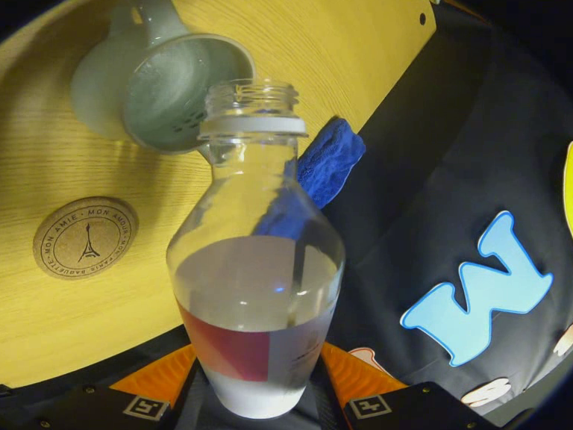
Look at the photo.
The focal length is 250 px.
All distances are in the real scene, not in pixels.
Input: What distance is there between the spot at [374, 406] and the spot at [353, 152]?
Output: Approx. 454 millimetres.
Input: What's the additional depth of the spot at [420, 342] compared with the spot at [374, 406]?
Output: Approx. 370 millimetres.
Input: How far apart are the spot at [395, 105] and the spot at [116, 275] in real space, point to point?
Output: Approx. 602 millimetres.
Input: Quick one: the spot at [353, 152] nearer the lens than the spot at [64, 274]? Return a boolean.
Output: False
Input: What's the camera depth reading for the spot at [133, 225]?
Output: Approx. 209 millimetres.
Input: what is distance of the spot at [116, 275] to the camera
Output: Approx. 234 millimetres.
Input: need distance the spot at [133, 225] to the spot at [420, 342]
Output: Approx. 625 millimetres.
